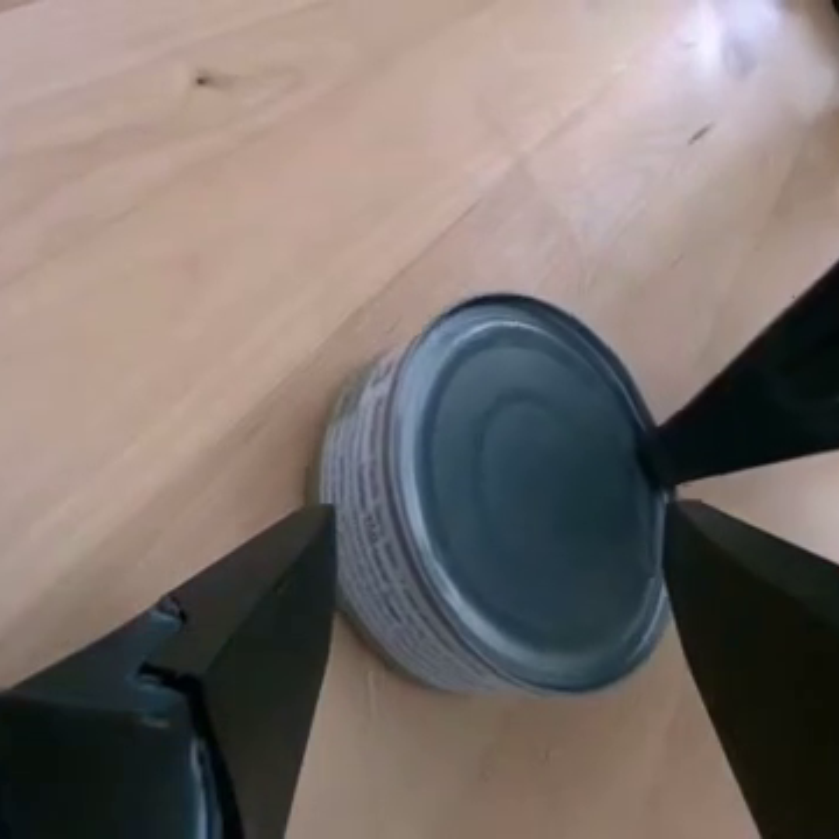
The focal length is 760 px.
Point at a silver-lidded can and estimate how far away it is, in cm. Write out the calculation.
Pixel: (492, 492)
Endpoints: (488, 297), (497, 690)
Apparent size = √((497 − 488)² + (690 − 297)²) = 393 px
True size ≈ 8.4 cm
Depth = focal length × true size ÷ apparent size = 760 × 8.4 ÷ 393 = 16.2 cm
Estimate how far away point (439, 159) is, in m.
0.223
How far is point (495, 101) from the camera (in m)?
0.248
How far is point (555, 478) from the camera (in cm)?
17.0
